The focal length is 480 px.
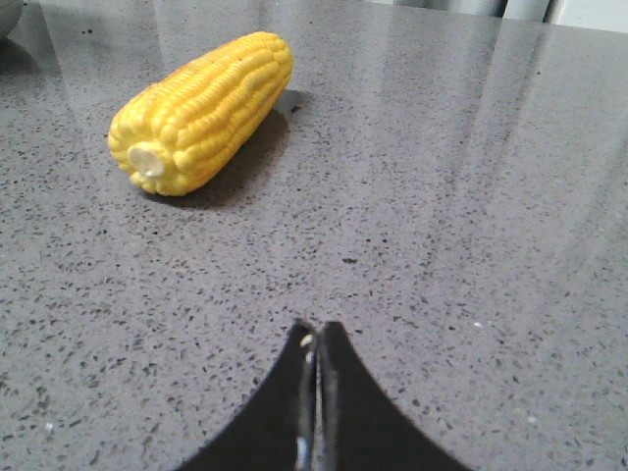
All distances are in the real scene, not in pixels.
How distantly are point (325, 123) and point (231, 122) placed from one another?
95 mm

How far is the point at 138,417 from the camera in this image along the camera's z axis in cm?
14.3

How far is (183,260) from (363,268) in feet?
0.245

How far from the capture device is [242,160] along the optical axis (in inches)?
10.47

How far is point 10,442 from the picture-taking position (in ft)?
0.440

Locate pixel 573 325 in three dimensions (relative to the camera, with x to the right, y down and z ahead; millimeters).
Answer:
(98, 38, 186)

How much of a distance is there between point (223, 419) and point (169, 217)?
0.346 ft

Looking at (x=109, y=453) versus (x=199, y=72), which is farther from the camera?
(x=199, y=72)

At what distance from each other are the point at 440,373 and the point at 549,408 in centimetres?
3.5

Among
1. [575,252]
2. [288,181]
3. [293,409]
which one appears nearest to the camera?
[293,409]

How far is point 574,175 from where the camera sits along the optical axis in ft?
0.926

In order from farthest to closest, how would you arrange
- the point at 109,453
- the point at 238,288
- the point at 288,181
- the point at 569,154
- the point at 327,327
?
the point at 569,154 → the point at 288,181 → the point at 238,288 → the point at 109,453 → the point at 327,327

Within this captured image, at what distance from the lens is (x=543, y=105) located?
0.364m

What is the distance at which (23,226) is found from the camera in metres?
0.208

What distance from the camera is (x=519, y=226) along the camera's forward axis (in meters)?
0.237

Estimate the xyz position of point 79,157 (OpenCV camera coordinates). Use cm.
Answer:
(-12.5, -3.6, 25.5)

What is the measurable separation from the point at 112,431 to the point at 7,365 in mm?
44

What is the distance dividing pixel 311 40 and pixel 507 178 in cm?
25.8

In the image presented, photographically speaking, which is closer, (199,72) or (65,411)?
(65,411)

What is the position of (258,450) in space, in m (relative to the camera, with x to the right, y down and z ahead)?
(-0.008, 0.030, 0.063)

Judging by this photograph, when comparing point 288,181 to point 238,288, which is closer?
point 238,288

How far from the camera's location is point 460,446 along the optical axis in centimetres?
14.3

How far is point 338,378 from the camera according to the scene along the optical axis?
0.082 metres
